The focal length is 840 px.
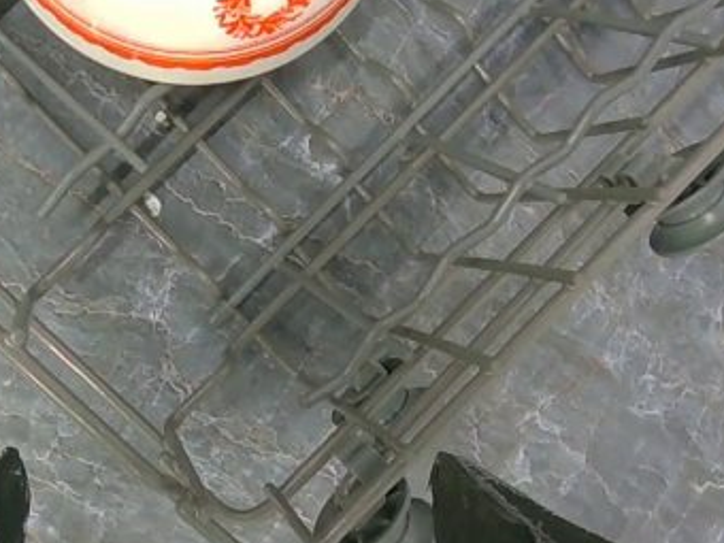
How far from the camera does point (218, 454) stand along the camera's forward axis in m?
0.28

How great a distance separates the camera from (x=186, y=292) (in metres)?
0.27

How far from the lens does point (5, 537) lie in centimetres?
12.4

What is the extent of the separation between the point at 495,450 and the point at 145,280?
0.480 ft

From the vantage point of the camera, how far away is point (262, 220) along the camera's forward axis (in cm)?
27.8

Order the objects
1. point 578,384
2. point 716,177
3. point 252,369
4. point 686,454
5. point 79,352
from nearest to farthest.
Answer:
point 716,177, point 79,352, point 252,369, point 578,384, point 686,454

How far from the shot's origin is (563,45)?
1.018ft

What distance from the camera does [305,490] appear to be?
0.29 metres

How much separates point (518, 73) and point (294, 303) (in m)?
0.11

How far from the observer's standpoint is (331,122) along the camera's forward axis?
284 mm

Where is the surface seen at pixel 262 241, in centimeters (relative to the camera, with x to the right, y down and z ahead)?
(-3.3, -1.0, 27.9)

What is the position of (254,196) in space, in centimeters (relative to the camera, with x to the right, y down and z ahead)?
(-3.5, -2.4, 27.4)

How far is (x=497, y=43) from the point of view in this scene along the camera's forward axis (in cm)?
30.2

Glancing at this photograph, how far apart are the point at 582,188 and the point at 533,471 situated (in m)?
0.13

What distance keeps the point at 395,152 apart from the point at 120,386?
0.399ft

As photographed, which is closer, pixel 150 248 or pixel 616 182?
pixel 616 182

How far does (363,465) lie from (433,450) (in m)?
0.11

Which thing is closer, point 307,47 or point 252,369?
point 307,47

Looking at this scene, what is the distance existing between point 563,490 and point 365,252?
12.7 centimetres

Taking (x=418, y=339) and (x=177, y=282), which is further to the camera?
(x=177, y=282)

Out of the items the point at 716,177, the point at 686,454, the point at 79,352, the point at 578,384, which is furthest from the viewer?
the point at 686,454

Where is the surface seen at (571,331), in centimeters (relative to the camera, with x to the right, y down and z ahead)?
(7.7, 2.3, 32.6)

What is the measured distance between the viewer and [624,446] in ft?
1.11
